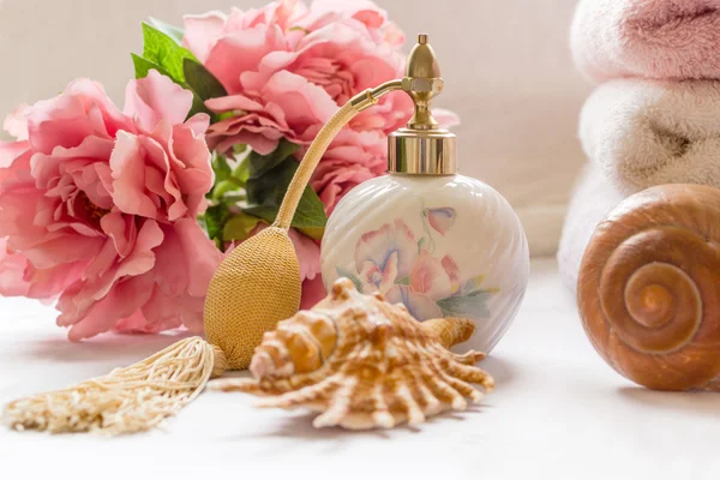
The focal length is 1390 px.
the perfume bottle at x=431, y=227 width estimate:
73 millimetres
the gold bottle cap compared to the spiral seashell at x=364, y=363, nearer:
the spiral seashell
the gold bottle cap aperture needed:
24 millimetres
